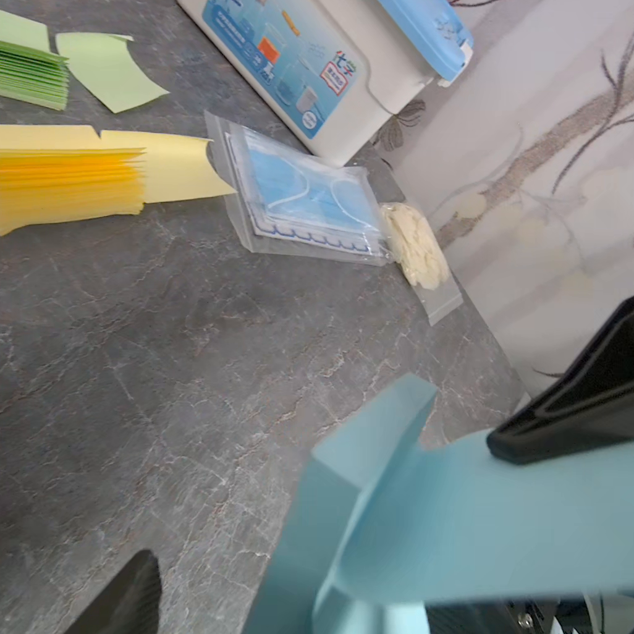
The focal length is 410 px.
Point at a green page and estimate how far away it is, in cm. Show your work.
Pixel: (102, 66)
Endpoints: (85, 33), (137, 105)
Size in the image = √((137 - 85)² + (105 - 33)²) = 89 px
True size ≈ 7.6 cm
Depth = focal length × true size / size in the image = 410 × 7.6 / 89 = 35.0 cm
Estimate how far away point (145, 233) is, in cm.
31.6
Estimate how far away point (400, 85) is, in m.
0.441
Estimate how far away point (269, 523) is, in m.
0.272
